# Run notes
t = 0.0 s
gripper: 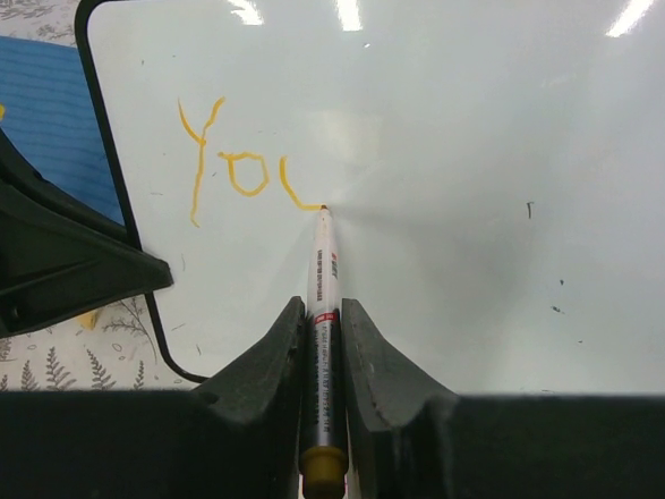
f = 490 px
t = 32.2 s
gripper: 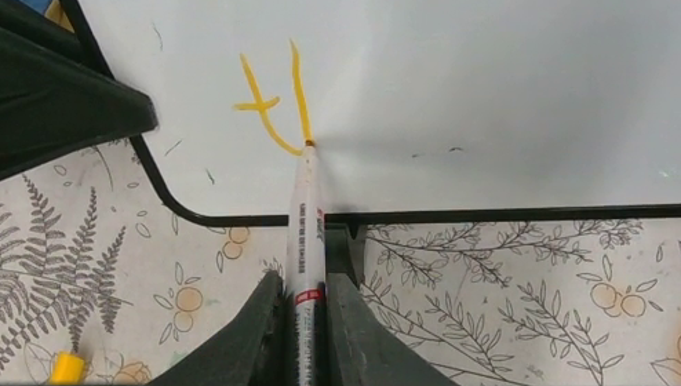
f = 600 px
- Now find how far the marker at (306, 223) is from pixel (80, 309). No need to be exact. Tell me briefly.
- Around 0.16 metres, point to point.
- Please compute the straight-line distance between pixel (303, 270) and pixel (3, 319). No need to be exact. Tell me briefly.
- It's about 0.21 metres.
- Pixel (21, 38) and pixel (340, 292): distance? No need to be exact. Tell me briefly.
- Just about 0.13 metres.
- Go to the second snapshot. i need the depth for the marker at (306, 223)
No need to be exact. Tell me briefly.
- About 0.17 metres from the camera.
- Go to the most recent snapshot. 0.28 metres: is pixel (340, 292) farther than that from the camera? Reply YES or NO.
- NO
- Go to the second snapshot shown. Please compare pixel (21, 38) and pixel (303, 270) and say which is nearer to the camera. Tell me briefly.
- Pixel (303, 270) sits closer.
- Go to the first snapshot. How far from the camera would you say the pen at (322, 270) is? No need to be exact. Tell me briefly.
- Close to 0.16 metres.
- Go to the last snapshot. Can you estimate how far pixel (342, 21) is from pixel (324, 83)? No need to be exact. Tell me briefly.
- Estimated: 0.02 metres.
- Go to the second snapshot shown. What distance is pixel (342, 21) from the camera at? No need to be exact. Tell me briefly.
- Looks like 0.18 metres.
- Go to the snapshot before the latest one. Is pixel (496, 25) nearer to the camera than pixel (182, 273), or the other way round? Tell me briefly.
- That's pixel (496, 25).
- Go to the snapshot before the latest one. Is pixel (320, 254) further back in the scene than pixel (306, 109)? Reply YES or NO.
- NO
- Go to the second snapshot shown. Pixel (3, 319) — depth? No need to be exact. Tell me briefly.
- 0.28 metres, roughly.
